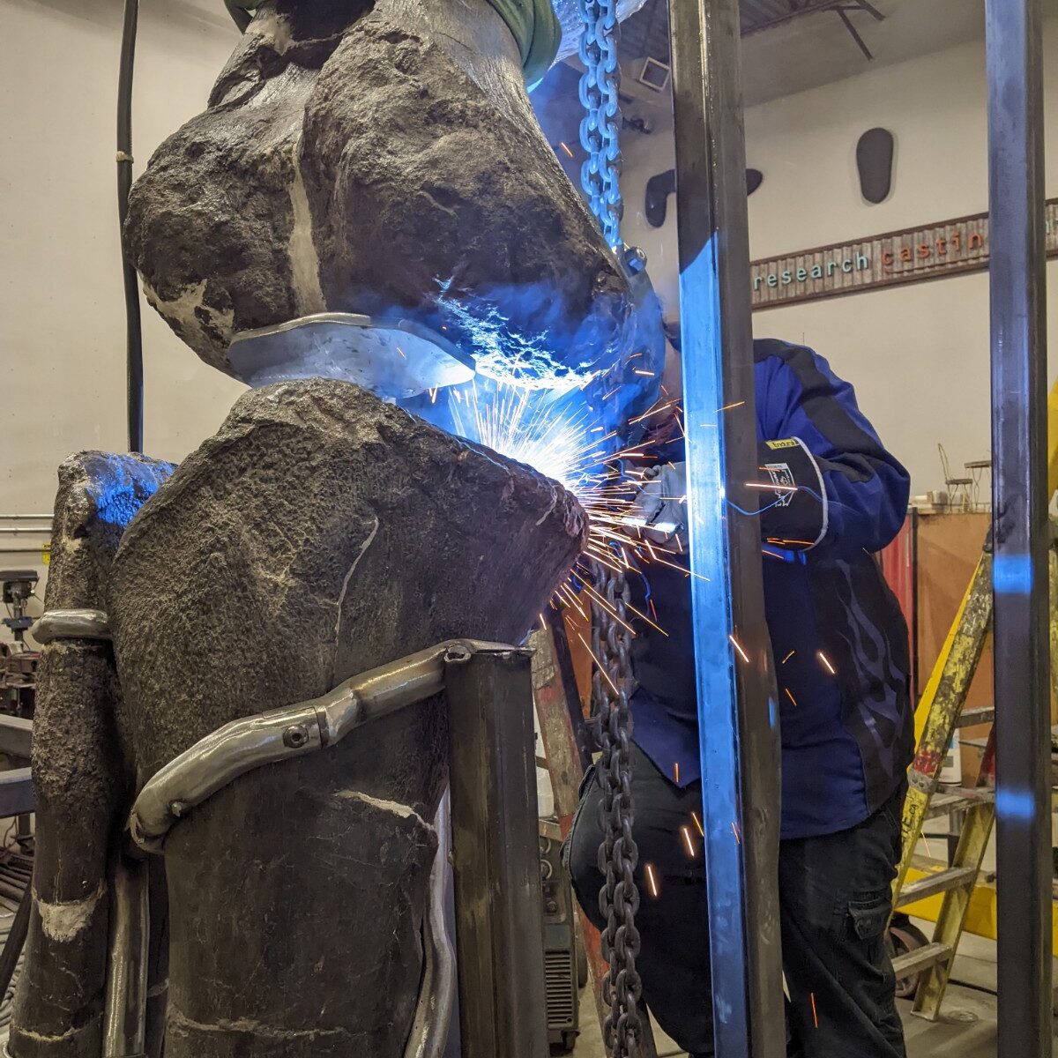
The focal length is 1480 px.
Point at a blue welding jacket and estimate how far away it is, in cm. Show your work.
Pixel: (803, 619)
Endpoints: (786, 835), (820, 356)
Span in pixels = √((820 − 786)² + (835 − 356)²) = 480 px
True span ≈ 77.3 cm
Depth = focal length × true span ÷ span in pixels = 1480 × 77.3 ÷ 480 = 238.3 cm
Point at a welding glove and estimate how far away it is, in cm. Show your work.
Pixel: (792, 495)
Endpoints: (783, 438), (799, 550)
Span in pixels = √((799 − 783)² + (550 − 438)²) = 113 px
True span ≈ 16.9 cm
Depth = focal length × true span ÷ span in pixels = 1480 × 16.9 ÷ 113 = 221.3 cm
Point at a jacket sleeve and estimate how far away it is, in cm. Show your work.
Pixel: (825, 460)
Endpoints: (777, 342), (866, 549)
Span in pixels = √((866 − 777)² + (549 − 342)²) = 225 px
True span ≈ 35.9 cm
Depth = focal length × true span ÷ span in pixels = 1480 × 35.9 ÷ 225 = 236.1 cm
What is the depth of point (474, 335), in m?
1.575
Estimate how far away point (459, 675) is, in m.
1.456
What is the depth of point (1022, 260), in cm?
179.6
